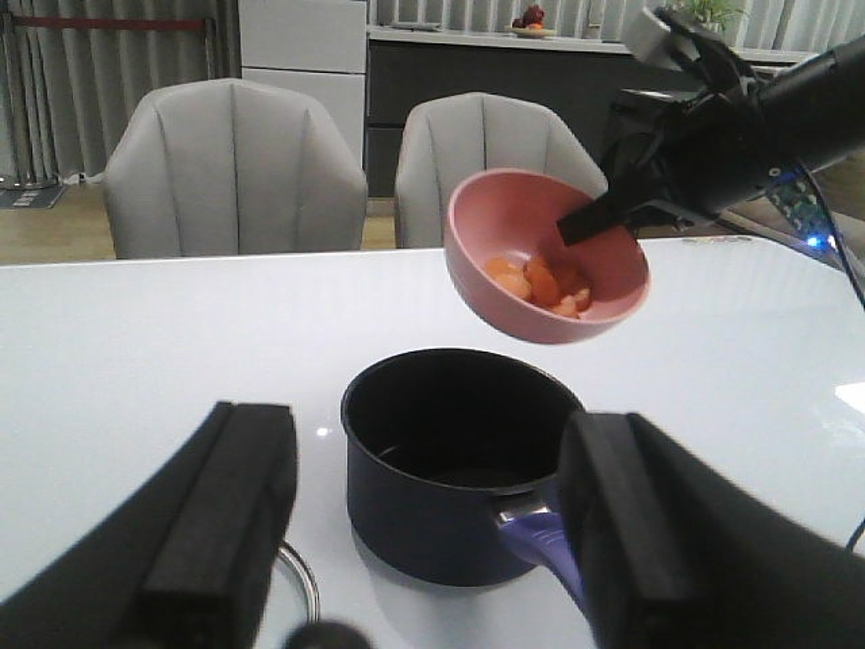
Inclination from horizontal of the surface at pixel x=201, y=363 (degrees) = 0
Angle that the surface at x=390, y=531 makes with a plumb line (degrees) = 4
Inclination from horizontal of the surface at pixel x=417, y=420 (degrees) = 87
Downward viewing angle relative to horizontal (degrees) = 26
